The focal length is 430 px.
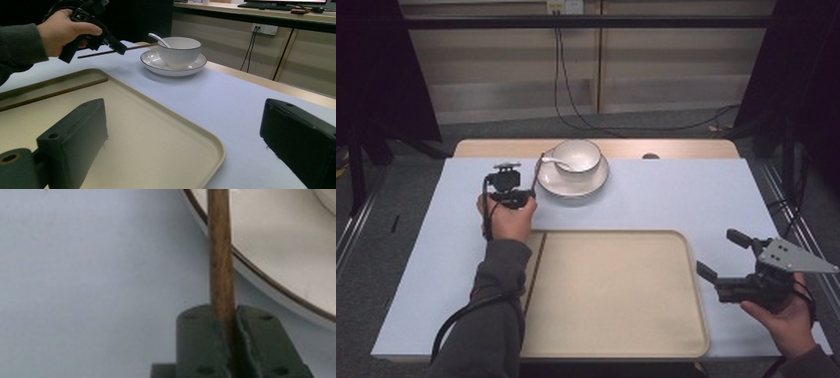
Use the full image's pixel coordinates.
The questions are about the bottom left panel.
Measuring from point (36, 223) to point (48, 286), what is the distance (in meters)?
0.030

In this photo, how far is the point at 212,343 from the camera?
0.281 feet

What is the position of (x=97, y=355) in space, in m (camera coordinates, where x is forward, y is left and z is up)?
(0.152, 0.025, -0.026)

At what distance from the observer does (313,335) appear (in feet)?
0.572

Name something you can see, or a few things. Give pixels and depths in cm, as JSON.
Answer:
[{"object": "thin brown chopstick", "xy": [218, 205], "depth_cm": 13.0}, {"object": "white saucer", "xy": [317, 276], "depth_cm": 18.2}]

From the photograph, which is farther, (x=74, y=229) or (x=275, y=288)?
(x=74, y=229)

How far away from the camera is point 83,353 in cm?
15.1

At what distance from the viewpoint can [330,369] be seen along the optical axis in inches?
6.61

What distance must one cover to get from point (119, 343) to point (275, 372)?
0.290ft

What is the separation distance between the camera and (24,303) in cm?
15.6

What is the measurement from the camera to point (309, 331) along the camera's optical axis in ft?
0.574

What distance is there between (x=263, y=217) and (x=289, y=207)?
1.6 cm

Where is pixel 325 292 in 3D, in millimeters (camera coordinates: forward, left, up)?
(179, -66, -4)

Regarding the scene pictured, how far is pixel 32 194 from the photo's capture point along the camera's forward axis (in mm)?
184

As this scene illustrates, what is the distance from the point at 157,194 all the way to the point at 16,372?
0.101 metres

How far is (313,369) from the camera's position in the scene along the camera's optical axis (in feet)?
0.545
